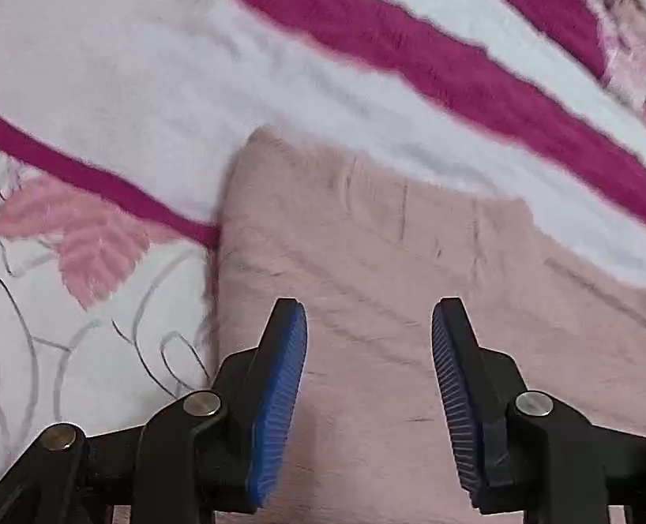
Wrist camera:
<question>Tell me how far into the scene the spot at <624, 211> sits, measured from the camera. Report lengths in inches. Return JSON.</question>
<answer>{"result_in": 16.0}</answer>
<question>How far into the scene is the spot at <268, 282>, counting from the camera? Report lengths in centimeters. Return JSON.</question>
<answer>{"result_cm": 19.5}</answer>
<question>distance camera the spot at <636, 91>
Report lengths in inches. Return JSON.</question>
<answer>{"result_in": 26.1}</answer>
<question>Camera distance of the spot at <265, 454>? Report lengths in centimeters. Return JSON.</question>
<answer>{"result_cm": 7.6}</answer>
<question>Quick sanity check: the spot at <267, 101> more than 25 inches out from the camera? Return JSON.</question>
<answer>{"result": false}</answer>
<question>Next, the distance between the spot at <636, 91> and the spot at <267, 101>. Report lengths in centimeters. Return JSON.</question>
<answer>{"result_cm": 71.2}</answer>
